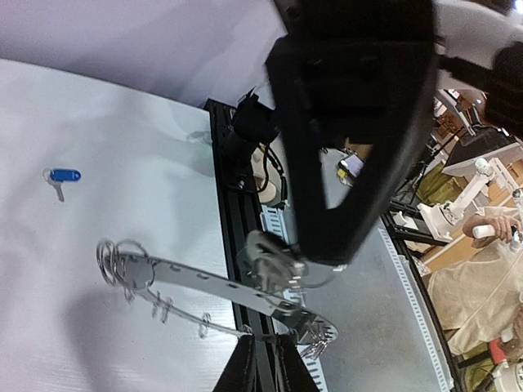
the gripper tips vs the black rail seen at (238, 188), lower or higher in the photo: Lower
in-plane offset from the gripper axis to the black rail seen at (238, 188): Left 4 cm, down 11 cm
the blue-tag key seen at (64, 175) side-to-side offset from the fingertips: Left 29 cm
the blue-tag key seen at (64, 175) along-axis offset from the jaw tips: 27 cm
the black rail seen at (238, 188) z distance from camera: 52 cm
